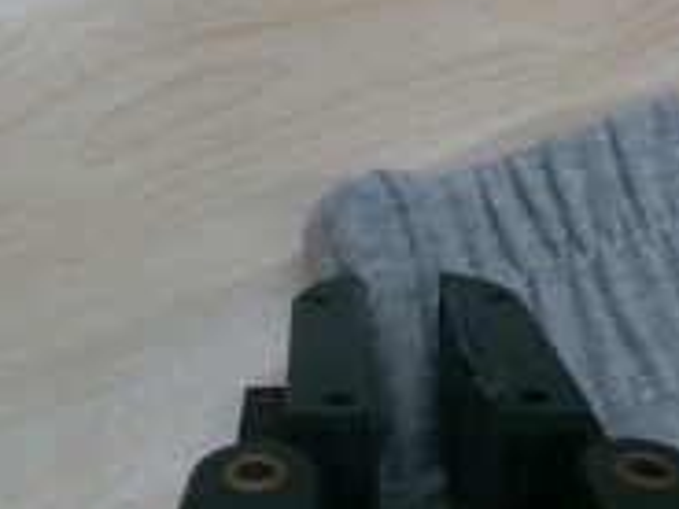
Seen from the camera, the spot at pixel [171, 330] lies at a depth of 0.118 metres.
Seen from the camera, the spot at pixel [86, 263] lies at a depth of 0.120 metres.
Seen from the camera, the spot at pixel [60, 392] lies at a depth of 0.112 metres.
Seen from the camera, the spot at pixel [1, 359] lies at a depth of 0.113 metres.
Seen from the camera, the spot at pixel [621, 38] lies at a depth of 0.150 metres.
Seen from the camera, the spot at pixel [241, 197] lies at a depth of 0.128 metres.
